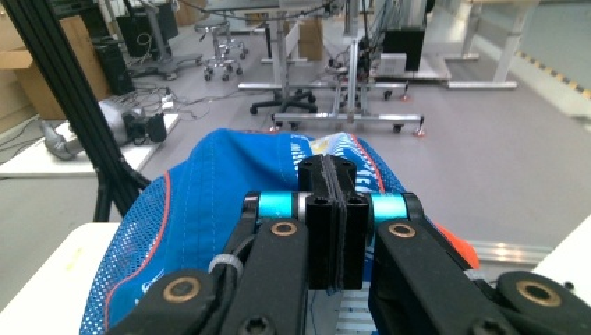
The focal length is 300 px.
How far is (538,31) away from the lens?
3.187 m

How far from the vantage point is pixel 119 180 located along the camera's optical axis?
1.191 meters

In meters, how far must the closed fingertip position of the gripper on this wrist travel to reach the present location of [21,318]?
0.481

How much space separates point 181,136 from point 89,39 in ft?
4.687

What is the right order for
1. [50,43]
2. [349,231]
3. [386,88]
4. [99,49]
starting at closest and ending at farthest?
[349,231] → [50,43] → [386,88] → [99,49]

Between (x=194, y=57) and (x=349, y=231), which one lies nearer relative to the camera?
(x=349, y=231)

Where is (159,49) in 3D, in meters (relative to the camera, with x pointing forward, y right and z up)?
(3.271, -1.480, 1.279)

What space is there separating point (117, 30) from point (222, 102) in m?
1.770

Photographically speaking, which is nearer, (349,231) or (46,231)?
(349,231)

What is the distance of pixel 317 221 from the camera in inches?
3.34

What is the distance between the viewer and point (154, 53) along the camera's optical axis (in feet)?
10.911

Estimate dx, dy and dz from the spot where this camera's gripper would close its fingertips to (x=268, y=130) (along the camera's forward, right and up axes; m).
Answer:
(1.904, -0.192, 0.252)

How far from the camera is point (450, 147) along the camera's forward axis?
172.5 cm

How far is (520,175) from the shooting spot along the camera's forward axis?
1493mm

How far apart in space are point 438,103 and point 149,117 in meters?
1.979

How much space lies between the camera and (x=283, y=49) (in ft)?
7.085

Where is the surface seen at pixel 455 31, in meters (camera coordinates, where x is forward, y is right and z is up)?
(3.574, 1.898, 1.616)

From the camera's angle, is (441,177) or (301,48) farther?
(301,48)

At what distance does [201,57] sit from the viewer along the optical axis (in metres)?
3.342

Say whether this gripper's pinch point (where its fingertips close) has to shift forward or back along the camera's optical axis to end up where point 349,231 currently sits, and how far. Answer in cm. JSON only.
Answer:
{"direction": "back", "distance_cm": 2.9}

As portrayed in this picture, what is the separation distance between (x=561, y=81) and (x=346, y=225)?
3.200 metres

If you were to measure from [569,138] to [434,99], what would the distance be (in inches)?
32.52

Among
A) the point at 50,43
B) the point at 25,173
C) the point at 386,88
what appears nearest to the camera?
the point at 50,43

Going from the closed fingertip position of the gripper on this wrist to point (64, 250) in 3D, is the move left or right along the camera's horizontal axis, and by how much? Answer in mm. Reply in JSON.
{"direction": "left", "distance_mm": 373}

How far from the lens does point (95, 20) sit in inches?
109.49

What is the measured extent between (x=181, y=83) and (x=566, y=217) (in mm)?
2963

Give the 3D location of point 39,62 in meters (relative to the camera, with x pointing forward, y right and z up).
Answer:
(0.916, -0.782, 0.321)
